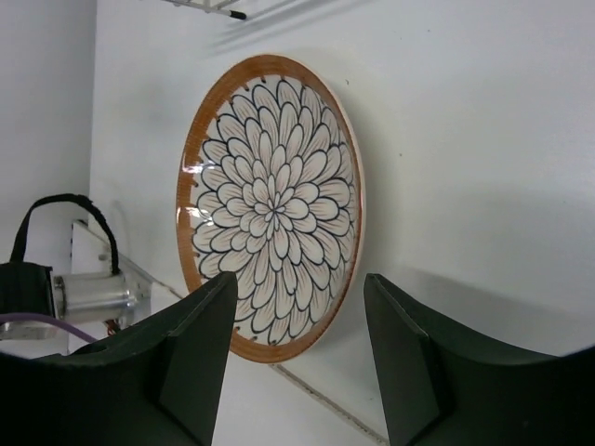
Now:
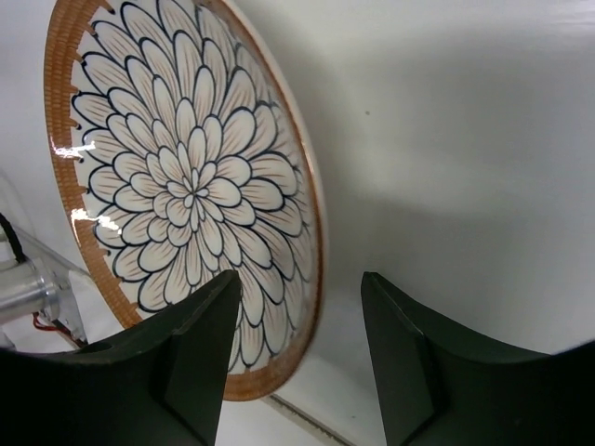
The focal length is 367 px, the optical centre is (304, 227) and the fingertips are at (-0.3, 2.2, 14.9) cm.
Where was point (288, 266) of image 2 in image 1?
[335, 259]
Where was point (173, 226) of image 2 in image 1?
[252, 237]
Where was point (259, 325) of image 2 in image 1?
[306, 309]
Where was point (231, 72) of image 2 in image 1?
[316, 126]
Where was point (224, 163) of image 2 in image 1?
[300, 187]
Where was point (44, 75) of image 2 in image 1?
[191, 126]
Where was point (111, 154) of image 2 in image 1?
[217, 183]
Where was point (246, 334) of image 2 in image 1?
[295, 317]
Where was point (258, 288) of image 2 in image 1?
[310, 280]
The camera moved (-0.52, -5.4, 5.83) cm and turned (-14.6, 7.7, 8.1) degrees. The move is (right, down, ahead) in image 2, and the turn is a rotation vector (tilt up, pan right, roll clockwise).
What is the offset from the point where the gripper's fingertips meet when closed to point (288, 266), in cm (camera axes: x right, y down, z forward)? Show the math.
Match in image 1: (335, 259)
Lens distortion: small
With the camera's turn undone = (335, 259) rotated by (14.6, -7.7, -8.1) degrees = (283, 164)
Shift in y = 164 − 266 = -102 px
Pixels from centre = 164 − 227 = -63 px
Depth = (focal length × move down − pixels from centre × move ahead) ÷ shift = (367 × (-5.4) − (-63) × 5.83) ÷ (-102) = (-1981.8 − (-367.29)) ÷ (-102) = -1614.51 ÷ (-102) = 15.8 cm
Right of the camera = (x − centre x) × depth ÷ focal length = (288 − 304) × 15.8 ÷ 367 = -0.7 cm
Down from the camera = (y − centre y) × depth ÷ focal length = (266 − 227) × 15.8 ÷ 367 = 1.7 cm
From the fingertips = (right, down, depth) − fingertips = (-0.7, 1.7, 15.8) − (-0.3, 2.2, 14.9) = (-0.4, -0.5, 0.9) cm
Would closing now pinch that exact spot? maybe
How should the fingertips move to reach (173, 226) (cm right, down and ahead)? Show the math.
Match in image 1: (252, 237)
Lens distortion: small
With the camera's turn undone = (252, 237) rotated by (14.6, -7.7, -8.1) degrees = (194, 152)
Shift in y = 152 − 226 = -74 px
Pixels from centre = 152 − 227 = -75 px
Depth = (focal length × move down − pixels from centre × move ahead) ÷ shift = (367 × (-5.4) − (-75) × 5.83) ÷ (-74) = (-1981.8 − (-437.25)) ÷ (-74) = -1544.55 ÷ (-74) = 20.9 cm
Right of the camera = (x − centre x) × depth ÷ focal length = (173 − 304) × 20.9 ÷ 367 = -7.5 cm
Down from the camera = (y − centre y) × depth ÷ focal length = (226 − 227) × 20.9 ÷ 367 = -0.1 cm
From the fingertips = (right, down, depth) − fingertips = (-7.5, -0.1, 20.9) − (-0.3, 2.2, 14.9) = (-7.2, -2.3, 6.0) cm
Would closing now pinch that exact spot? no
